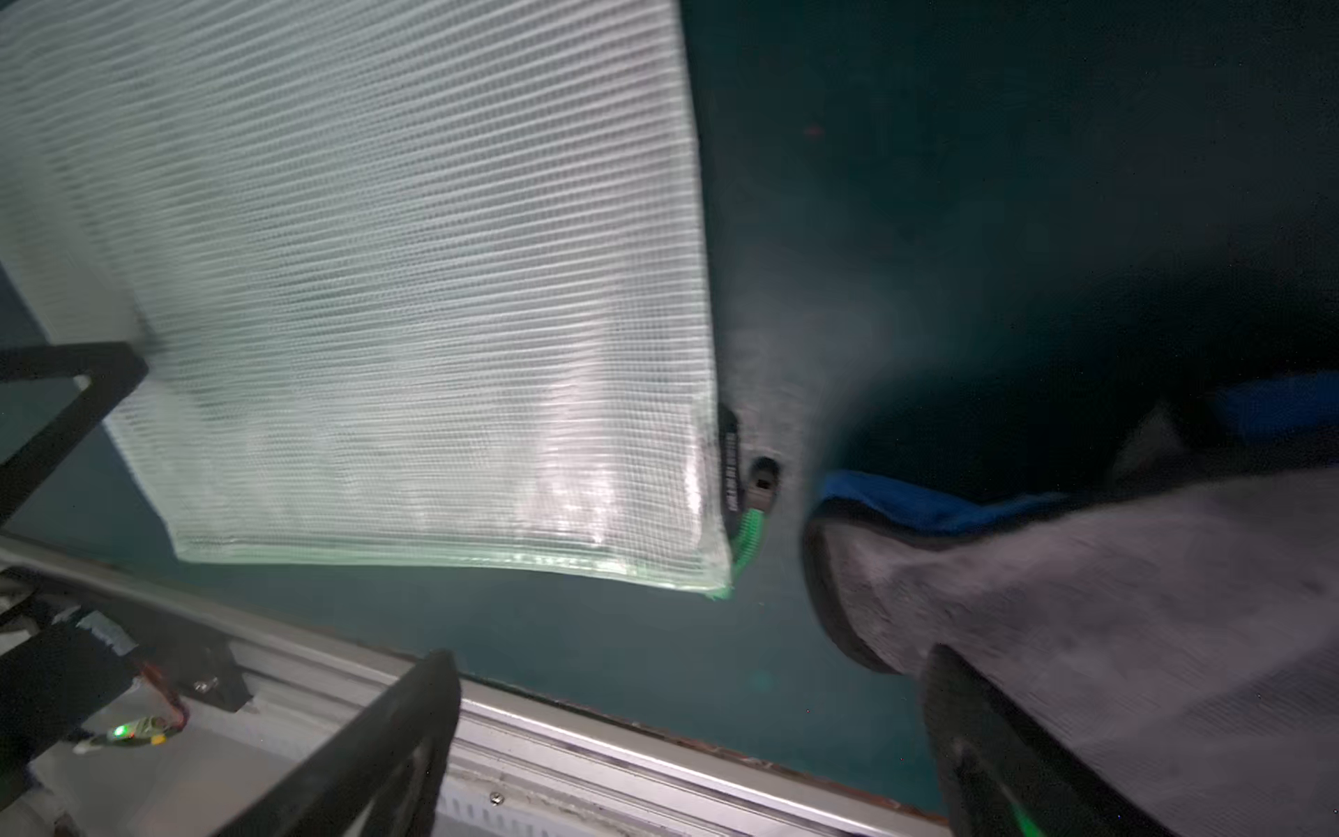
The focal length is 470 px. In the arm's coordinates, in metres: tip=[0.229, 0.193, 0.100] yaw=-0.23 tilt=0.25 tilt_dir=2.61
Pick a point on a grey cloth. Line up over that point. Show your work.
Grey cloth: pixel (1095, 582)
Going straight down, the gripper lands at: (744, 458)
Error right in the image ~ 0.102 m
Error up in the image ~ -0.008 m
Image right, in the arm's axes = (cos(yaw), sin(yaw)) = (cos(-0.23), sin(-0.23)) = (0.974, -0.228)
Image up, in the arm's axes = (-sin(yaw), cos(yaw)) = (0.228, 0.974)
Move = error right * image right + error up * image up = 0.102 * (0.974, -0.228) + (-0.008) * (0.228, 0.974) = (0.098, -0.031) m
Target = tip + move = (0.229, 0.193) + (0.098, -0.031) = (0.327, 0.162) m
Distance to move = sqrt(0.098**2 + (-0.031)**2) = 0.103 m
Lined up before the move (within 0.02 m)? 0.103 >= 0.02, so no
